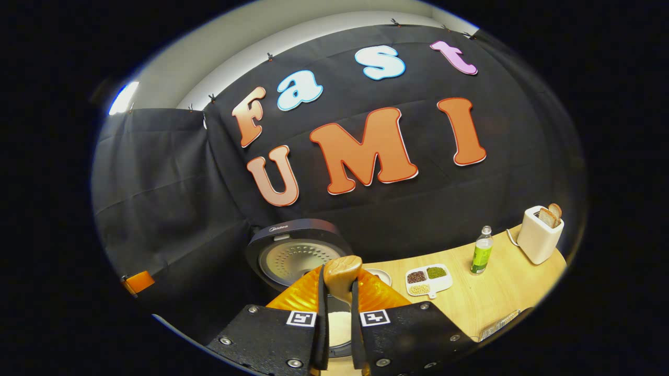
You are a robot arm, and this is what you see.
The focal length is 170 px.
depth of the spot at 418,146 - 54.6 centimeters
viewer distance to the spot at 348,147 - 61.2 centimeters
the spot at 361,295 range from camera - 8.6 centimeters
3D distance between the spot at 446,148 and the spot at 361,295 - 64.1 centimeters
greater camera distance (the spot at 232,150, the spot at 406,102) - the spot at 232,150
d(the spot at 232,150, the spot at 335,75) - 76.2 centimeters
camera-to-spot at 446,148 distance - 51.5 centimeters
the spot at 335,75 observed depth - 54.9 centimeters
